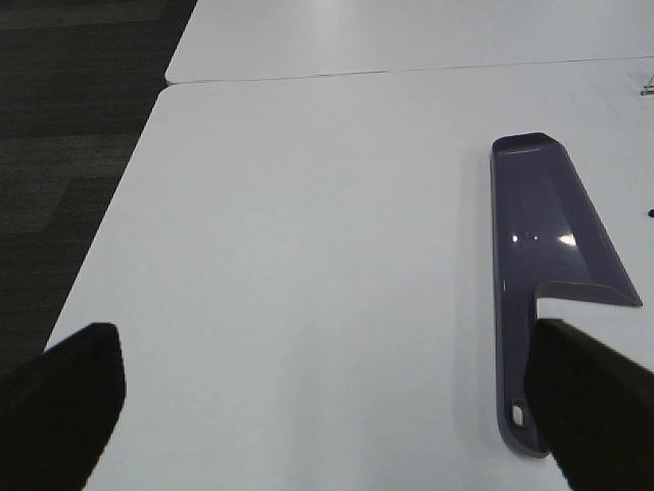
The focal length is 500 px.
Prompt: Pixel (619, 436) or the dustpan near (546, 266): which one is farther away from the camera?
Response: The dustpan near (546, 266).

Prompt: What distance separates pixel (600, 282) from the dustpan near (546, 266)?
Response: 4.4 cm.

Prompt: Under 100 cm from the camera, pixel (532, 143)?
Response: Yes.

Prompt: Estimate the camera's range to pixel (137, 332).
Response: 43.6 cm.

